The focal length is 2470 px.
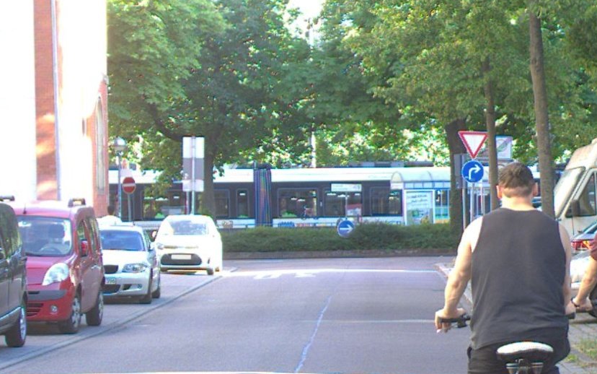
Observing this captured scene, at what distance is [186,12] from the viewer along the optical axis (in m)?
74.9

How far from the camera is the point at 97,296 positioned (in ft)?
111

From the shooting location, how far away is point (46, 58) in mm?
62203

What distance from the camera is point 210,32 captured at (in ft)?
247

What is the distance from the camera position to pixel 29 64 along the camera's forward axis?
204 ft

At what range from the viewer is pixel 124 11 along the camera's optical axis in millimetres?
70739

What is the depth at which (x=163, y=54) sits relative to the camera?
73.4m

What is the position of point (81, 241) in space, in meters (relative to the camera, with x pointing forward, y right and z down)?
(35.67, -3.12, 0.78)

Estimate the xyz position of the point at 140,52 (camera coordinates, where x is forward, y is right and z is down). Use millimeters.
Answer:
(76583, -4873, -4115)

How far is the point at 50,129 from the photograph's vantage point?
62.2m

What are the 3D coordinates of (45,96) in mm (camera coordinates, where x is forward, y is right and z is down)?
(62230, -6321, -2241)

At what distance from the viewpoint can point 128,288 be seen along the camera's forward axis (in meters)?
37.2
